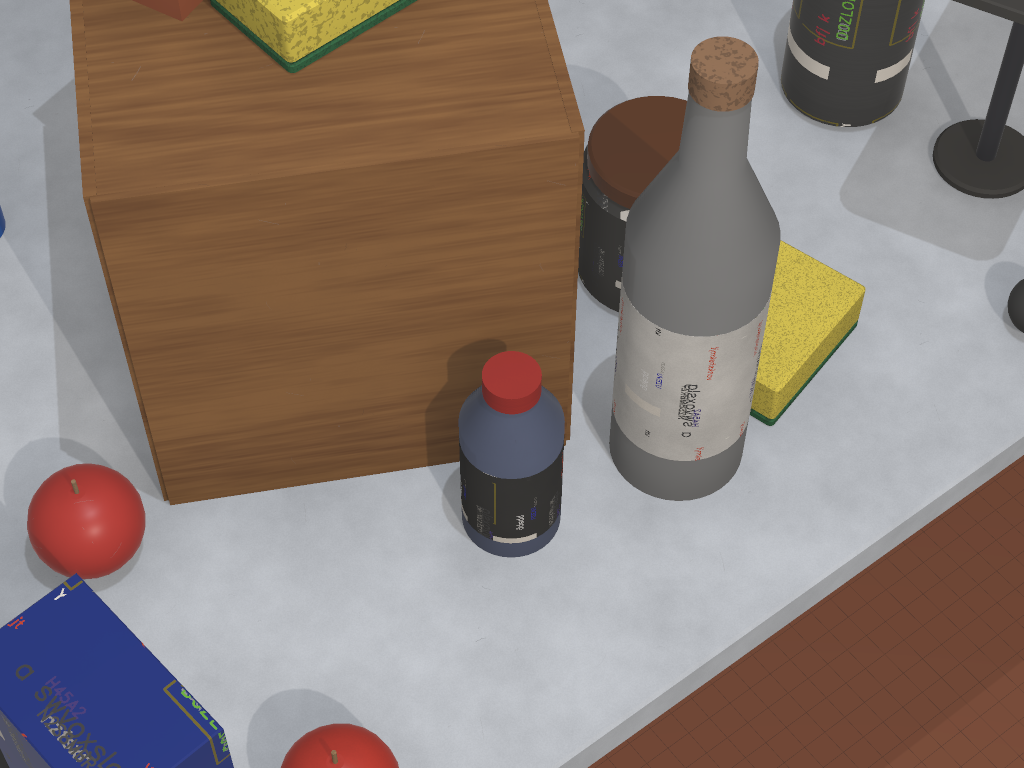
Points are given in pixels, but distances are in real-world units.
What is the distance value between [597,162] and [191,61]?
257mm

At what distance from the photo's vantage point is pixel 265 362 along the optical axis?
0.973m

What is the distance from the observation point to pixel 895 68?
119.3 cm

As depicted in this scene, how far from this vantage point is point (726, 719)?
5.399 ft

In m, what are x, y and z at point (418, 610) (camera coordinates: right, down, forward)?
(-0.050, 0.121, 1.021)

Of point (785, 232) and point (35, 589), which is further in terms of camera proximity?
point (785, 232)

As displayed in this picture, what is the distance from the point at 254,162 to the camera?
871 mm

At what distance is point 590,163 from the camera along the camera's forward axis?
1072 mm

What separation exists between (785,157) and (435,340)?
1.112ft

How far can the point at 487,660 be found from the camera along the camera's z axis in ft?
3.293

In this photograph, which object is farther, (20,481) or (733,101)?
(20,481)

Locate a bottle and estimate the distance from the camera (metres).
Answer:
[695, 293], 0.915 metres

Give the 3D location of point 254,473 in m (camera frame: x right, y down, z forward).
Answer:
(-0.142, 0.049, 1.050)

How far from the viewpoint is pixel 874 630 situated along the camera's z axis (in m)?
1.697

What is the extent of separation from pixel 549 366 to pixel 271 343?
0.504ft

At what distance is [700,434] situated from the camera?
39.81 inches

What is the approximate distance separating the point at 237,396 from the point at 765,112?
0.436 meters

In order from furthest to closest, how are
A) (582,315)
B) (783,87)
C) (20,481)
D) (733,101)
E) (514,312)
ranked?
(783,87) → (582,315) → (20,481) → (514,312) → (733,101)
